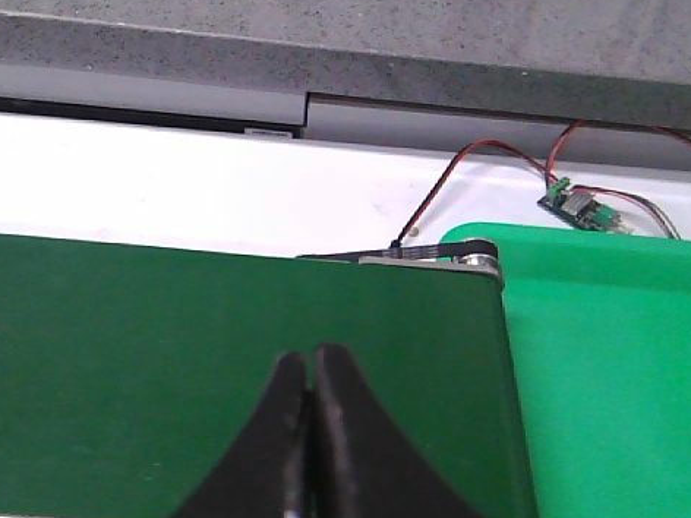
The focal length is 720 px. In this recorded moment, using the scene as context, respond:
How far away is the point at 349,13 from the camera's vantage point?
52.1cm

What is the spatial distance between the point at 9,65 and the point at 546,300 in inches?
16.18

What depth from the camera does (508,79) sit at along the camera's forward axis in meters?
0.502

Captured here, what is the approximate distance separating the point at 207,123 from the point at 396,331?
281mm

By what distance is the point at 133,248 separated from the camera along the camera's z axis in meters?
0.380

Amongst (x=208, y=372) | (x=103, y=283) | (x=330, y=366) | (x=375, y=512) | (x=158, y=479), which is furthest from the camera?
(x=103, y=283)

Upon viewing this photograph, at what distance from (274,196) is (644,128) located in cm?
28.6

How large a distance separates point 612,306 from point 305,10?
0.962ft

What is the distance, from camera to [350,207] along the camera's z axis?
0.519 m

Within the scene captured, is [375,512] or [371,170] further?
[371,170]

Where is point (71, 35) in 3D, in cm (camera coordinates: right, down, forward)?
(-19.0, -15.4, 48.3)

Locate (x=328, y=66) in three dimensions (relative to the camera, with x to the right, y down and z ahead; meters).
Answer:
(-0.012, -0.135, 0.498)

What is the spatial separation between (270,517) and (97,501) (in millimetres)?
252

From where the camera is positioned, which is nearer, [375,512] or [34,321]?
[375,512]

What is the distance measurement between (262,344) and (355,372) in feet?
0.834

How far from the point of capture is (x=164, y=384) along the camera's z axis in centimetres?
33.0

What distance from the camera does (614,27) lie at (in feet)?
1.787

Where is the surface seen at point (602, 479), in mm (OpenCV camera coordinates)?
(133, 114, 395)

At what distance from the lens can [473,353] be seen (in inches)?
14.22

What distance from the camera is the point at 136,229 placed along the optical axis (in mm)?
481

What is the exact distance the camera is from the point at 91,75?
0.525 metres

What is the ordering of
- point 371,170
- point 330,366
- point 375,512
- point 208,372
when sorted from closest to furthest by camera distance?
point 375,512 → point 330,366 → point 208,372 → point 371,170

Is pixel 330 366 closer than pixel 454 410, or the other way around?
pixel 330 366
